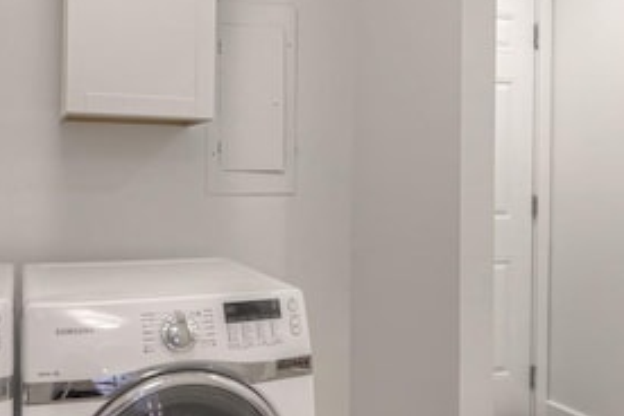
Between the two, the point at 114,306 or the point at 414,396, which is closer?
the point at 114,306

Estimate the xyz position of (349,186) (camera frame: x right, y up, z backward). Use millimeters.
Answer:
(129, 93, -2421)

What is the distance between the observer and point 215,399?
1.31 m

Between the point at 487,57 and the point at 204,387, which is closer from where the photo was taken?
the point at 204,387

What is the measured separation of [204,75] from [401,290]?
3.29ft

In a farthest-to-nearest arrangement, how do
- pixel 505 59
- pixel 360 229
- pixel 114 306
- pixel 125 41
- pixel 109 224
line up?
1. pixel 505 59
2. pixel 360 229
3. pixel 109 224
4. pixel 125 41
5. pixel 114 306

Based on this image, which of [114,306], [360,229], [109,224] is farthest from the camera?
[360,229]

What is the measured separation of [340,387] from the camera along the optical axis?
2441 millimetres

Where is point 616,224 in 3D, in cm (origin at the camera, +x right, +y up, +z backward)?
(127, -6, -275)

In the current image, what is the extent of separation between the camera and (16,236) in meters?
1.84

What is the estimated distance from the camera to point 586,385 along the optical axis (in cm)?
289

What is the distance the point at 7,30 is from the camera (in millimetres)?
1785

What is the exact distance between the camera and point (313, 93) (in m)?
2.33

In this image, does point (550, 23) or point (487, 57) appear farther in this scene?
point (550, 23)

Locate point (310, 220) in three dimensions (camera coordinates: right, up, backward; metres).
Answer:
(-0.02, -0.04, -2.35)

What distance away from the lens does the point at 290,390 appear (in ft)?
4.51

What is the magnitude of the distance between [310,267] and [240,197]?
406mm

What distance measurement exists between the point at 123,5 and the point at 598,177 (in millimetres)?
2186

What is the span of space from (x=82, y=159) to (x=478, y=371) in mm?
1435

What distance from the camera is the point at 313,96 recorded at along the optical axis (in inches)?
91.7

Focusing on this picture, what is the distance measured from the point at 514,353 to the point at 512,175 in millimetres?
841

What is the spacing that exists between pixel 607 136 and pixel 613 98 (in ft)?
0.55

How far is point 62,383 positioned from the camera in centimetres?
117
